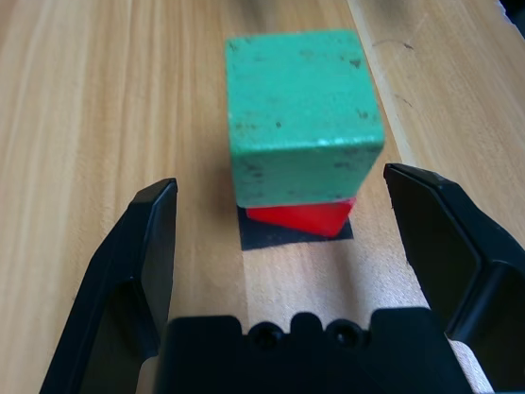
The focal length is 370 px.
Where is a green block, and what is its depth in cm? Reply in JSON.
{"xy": [302, 114], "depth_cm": 10.3}
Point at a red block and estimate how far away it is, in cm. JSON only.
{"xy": [301, 216], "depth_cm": 15.0}
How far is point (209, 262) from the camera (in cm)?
16.2
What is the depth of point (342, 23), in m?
0.23
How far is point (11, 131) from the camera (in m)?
0.20
